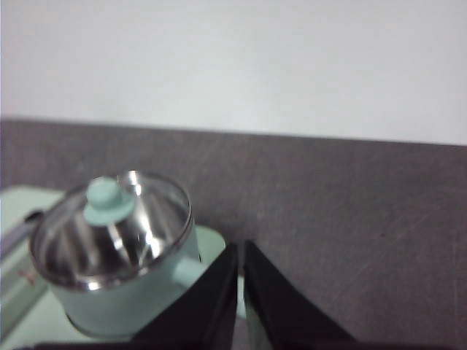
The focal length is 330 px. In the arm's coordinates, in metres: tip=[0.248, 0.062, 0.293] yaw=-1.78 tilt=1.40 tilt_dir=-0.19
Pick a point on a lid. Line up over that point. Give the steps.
Lid: at (115, 226)
Spot straight below the gripper: below the image
Offset right in the image: about -0.136 m
Offset up in the image: about 0.167 m
Image right, in the arm's axes = (cos(yaw), sin(yaw)) = (cos(-1.78), sin(-1.78)) = (-0.208, -0.978)
Image up, in the arm's axes = (-sin(yaw), cos(yaw)) = (0.978, -0.208)
Move = offset right * image right + offset up * image up = -0.136 * (-0.208, -0.978) + 0.167 * (0.978, -0.208) = (0.192, 0.098) m
New position = tip + move = (0.248, 0.062) + (0.192, 0.098) = (0.440, 0.160) m
Length of the move = sqrt(0.192^2 + 0.098^2) = 0.216 m
Lined up before moving (within 0.02 m)? 0.216 >= 0.02, so no
